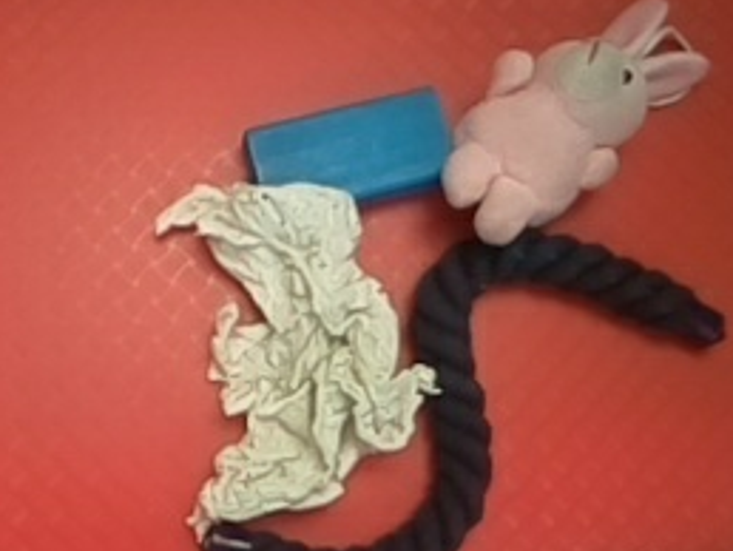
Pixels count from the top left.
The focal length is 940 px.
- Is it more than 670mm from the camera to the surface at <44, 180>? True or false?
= false
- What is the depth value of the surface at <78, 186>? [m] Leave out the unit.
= 0.298
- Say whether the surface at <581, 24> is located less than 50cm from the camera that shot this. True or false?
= true
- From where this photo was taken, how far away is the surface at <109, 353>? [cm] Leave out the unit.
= 28.9
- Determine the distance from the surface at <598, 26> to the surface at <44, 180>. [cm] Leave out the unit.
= 19.3
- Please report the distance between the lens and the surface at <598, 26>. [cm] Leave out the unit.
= 34.0
